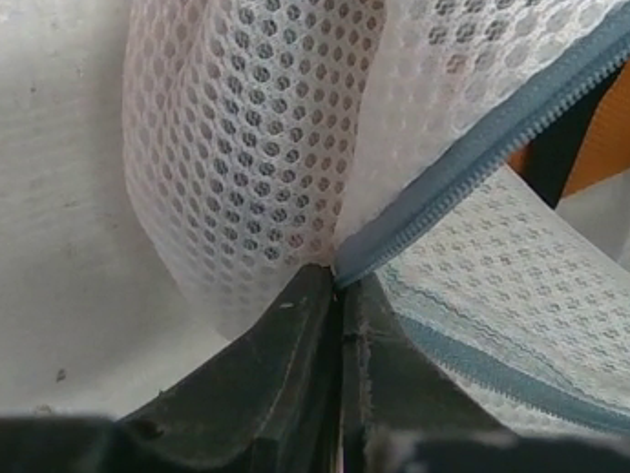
Q1. Give me the depth of the spot at (579, 419).
A1. 163 mm

Q2. How far off is the spot at (296, 21) from the spot at (48, 183)?
A2. 86 mm

Q3. hey which is further back, the spot at (209, 194) or the spot at (70, 338)
A3. The spot at (70, 338)

